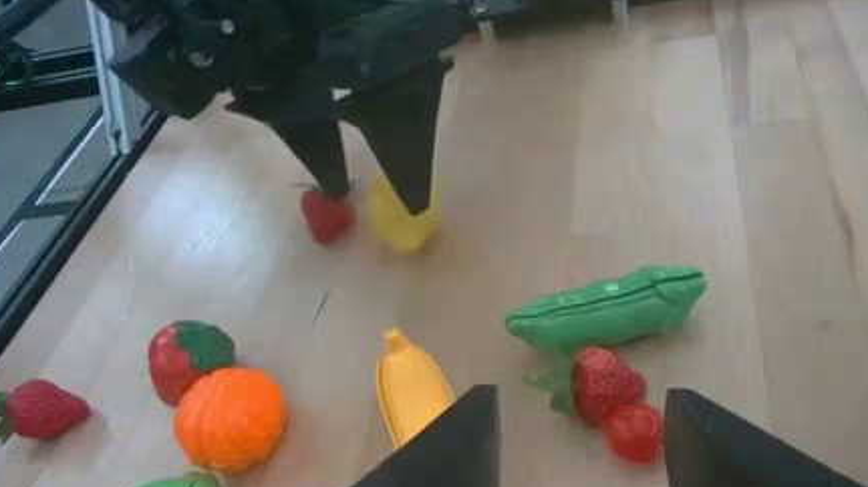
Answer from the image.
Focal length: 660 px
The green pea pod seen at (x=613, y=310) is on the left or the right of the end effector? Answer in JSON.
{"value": "right"}
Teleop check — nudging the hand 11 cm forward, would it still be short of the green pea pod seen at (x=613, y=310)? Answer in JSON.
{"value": true}
